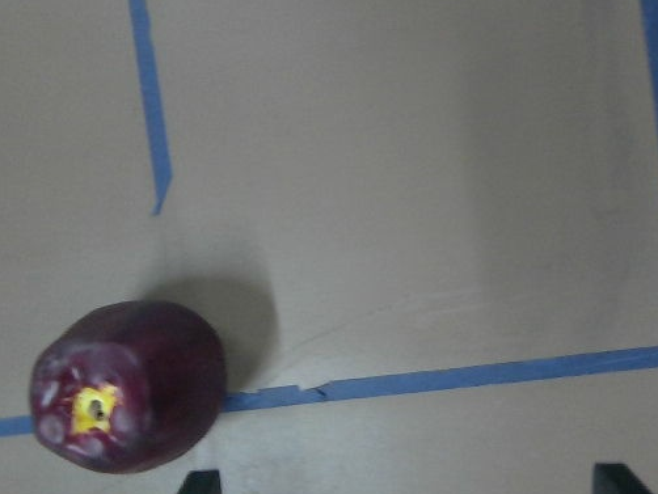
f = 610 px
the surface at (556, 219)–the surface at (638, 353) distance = 72 mm.
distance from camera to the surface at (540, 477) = 280 mm.
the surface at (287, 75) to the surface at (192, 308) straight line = 124 mm.
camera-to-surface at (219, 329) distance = 307 mm.
